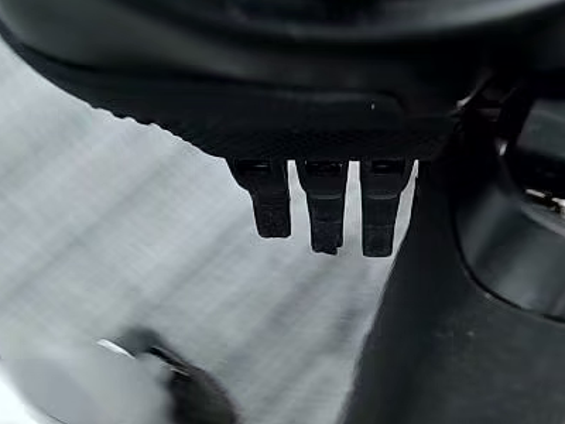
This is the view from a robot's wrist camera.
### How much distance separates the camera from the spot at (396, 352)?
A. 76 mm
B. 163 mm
A

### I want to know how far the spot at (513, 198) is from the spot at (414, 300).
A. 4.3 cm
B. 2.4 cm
B

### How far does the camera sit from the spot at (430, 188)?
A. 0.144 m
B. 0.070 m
B

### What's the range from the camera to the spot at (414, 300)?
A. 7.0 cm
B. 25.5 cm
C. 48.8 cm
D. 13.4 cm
A

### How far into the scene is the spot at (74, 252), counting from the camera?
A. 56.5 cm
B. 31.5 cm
A

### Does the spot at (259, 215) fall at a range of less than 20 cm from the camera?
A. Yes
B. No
A

